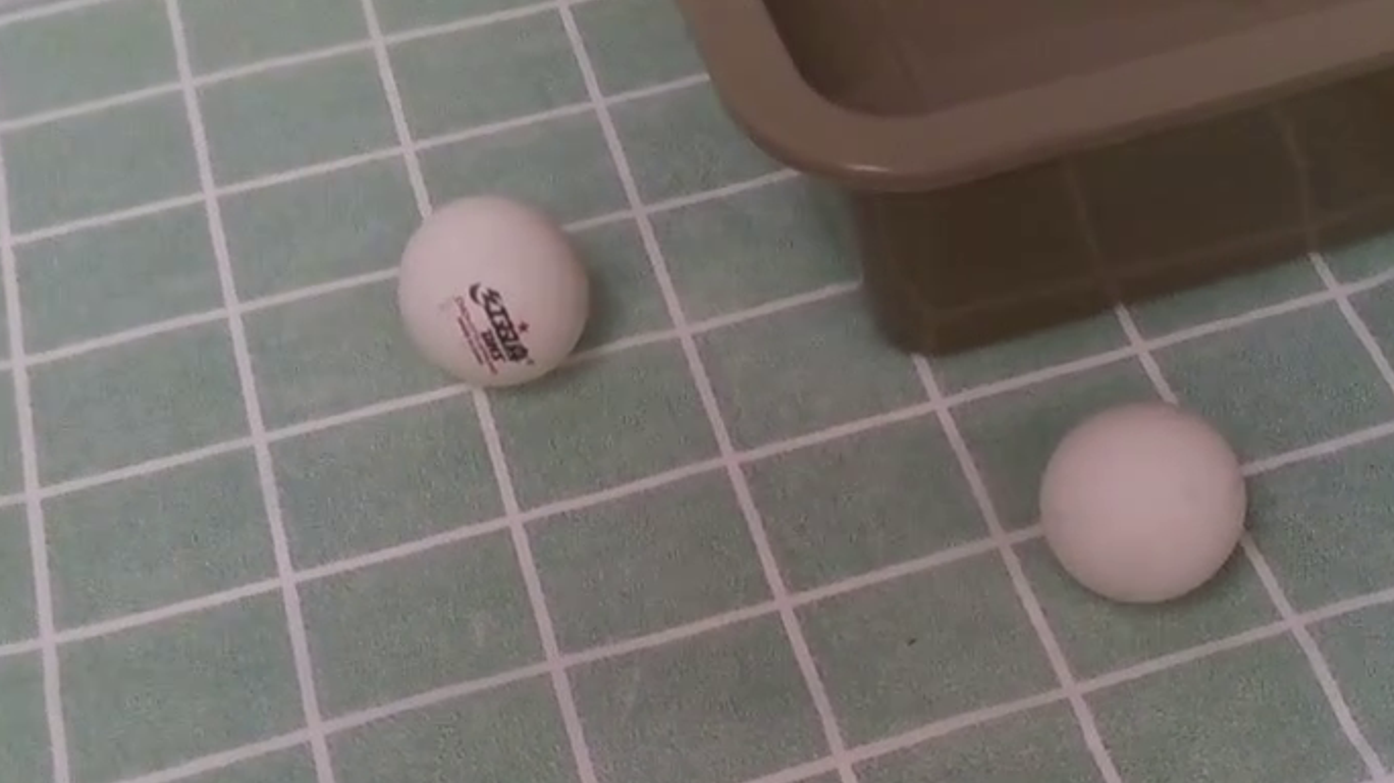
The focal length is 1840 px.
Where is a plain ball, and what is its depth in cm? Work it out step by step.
Location: (1144, 488)
Edge pixels: (1040, 502), (1246, 502)
Size in pixels = 1246 - 1040 = 206 px
Real size: about 3.9 cm
Distance = focal length * real size / size in pixels = 1840 * 3.9 / 206 = 34.8 cm
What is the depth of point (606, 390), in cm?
40.8
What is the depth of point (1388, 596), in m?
0.374
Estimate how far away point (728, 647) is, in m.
0.371
